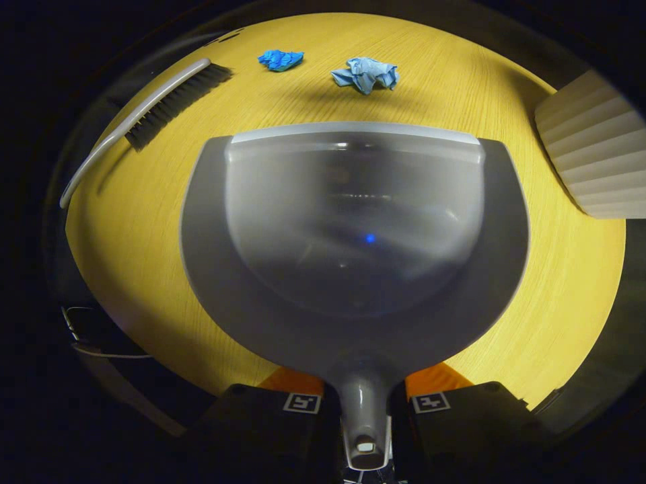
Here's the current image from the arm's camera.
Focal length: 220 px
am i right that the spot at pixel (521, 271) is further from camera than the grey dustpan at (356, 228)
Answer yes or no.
no
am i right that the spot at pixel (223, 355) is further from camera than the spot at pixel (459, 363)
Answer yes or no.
yes
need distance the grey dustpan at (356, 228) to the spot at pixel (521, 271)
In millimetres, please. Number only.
103
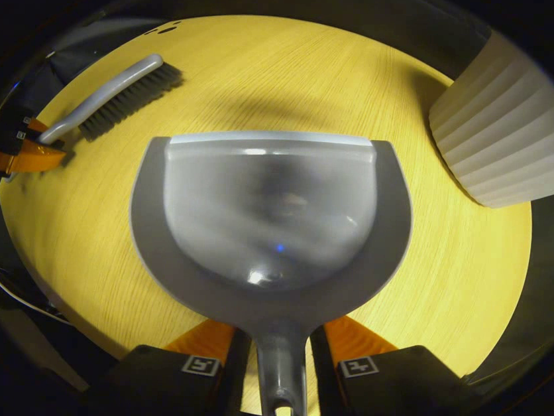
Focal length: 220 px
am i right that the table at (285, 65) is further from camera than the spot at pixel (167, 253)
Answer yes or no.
yes
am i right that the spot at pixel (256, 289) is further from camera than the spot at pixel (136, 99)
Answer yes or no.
no
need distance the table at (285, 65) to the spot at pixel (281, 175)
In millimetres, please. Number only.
181
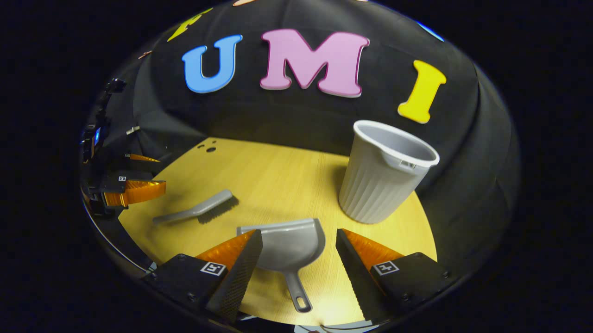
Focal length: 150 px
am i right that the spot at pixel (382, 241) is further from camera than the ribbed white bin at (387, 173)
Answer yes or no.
yes
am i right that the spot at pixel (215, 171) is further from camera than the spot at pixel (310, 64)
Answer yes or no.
yes
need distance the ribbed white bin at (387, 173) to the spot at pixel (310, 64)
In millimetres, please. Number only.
431
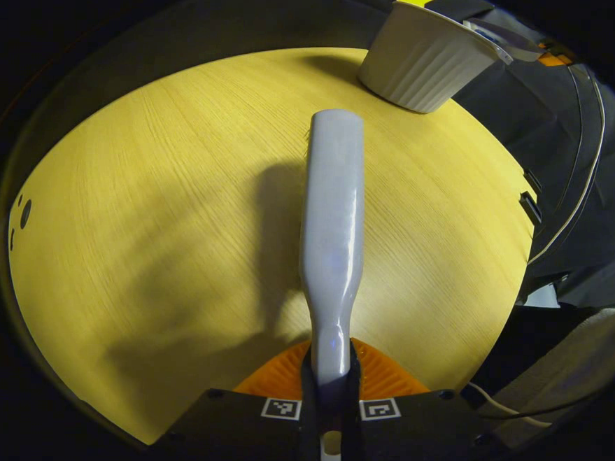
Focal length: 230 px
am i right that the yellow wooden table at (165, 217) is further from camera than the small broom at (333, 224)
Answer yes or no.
yes
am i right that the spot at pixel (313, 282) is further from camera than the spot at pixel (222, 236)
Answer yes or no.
no
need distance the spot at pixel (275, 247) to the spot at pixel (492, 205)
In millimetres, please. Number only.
285
